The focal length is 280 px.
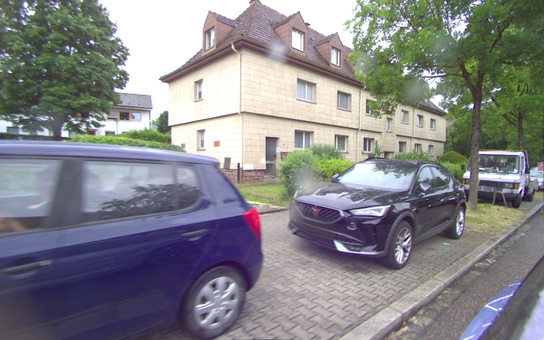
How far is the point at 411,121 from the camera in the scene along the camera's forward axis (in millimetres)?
25031

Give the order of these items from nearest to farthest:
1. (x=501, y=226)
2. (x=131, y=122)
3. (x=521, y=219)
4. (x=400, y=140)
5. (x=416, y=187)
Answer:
(x=416, y=187), (x=501, y=226), (x=521, y=219), (x=400, y=140), (x=131, y=122)

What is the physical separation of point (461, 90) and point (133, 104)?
127 ft

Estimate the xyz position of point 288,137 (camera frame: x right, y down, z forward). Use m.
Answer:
(1.02, -1.48, 14.65)

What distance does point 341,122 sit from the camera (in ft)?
58.1

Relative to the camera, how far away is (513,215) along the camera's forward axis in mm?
8307

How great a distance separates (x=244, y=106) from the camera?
12532 millimetres

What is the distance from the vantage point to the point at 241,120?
1275 centimetres

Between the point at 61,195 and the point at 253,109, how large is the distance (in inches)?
455

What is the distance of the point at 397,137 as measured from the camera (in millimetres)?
23197

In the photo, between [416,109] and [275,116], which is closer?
[275,116]

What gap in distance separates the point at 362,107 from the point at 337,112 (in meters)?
3.03

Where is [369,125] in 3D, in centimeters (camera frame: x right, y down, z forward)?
(720, -283, 2004)

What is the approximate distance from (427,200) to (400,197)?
2.96ft

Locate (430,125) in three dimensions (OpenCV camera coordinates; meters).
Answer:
(16.39, -4.05, 28.40)

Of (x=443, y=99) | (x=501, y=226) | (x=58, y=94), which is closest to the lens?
(x=501, y=226)

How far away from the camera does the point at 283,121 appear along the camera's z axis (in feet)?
47.3

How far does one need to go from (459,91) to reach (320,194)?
9.07 metres

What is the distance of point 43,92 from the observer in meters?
21.3

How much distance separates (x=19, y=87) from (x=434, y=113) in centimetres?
3660

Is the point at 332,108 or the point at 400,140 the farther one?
the point at 400,140

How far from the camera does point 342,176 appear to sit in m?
5.41

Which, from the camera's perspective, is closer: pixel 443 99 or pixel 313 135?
pixel 443 99
